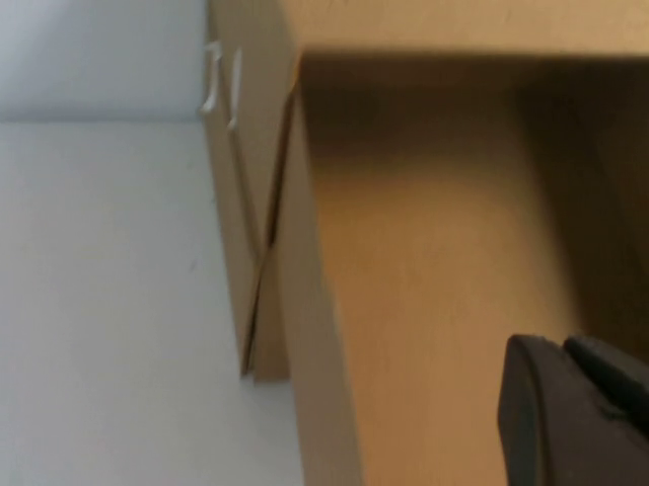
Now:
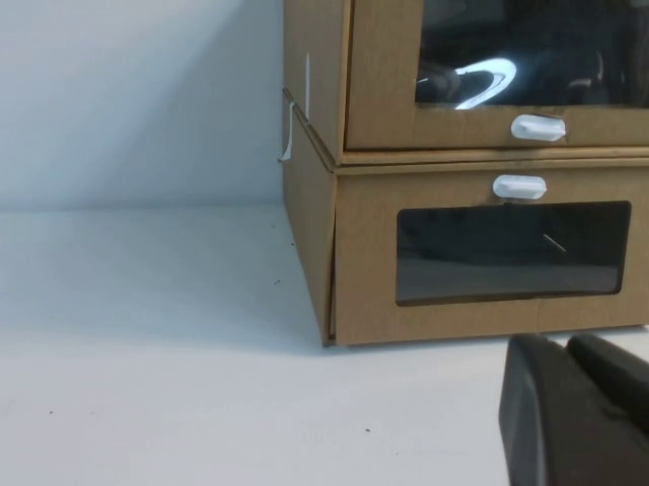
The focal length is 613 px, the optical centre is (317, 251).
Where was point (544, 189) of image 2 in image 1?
hidden
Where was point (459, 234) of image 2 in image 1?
hidden
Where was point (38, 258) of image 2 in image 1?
out of view
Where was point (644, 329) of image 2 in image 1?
hidden
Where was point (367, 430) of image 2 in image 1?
out of view
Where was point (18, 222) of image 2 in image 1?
out of view
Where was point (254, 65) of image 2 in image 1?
out of view
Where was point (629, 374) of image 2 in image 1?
on the gripper
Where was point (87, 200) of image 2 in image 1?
out of view
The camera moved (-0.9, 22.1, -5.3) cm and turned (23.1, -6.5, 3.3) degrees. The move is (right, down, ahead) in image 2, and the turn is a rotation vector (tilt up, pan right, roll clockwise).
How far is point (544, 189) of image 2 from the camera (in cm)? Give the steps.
In image 1: hidden, so can't triangulate
Depth: about 42.3 cm
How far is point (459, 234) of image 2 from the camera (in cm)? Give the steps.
In image 1: hidden, so can't triangulate
Depth: about 44.2 cm
